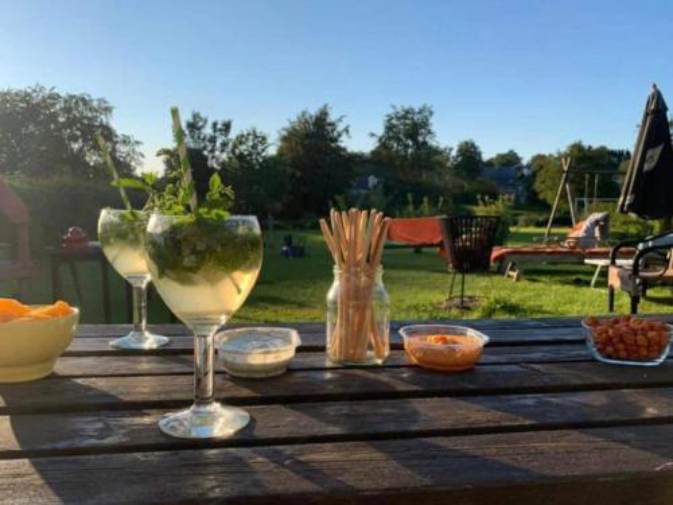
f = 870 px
[request] How big is the small glass bowl at (443, 350) along its longest side? Measure in cm.
[reply] 9.8 centimeters
[request] Does the width of the glass jar at (358, 317) exceed 20 centimeters? True or false?
[reply] false
[request] If you measured the wine glass at (205, 300) with a tape, what would you get along its longest side? Measure in cm.
[reply] 22.6 centimeters
[request] Which lies at the greater depth: the glass jar at (358, 317) or the wine glass at (205, 300)?
[reply] the glass jar
[request] Okay, and how long is the glass jar at (358, 317)? Measure in cm.
[reply] 12.3 centimeters
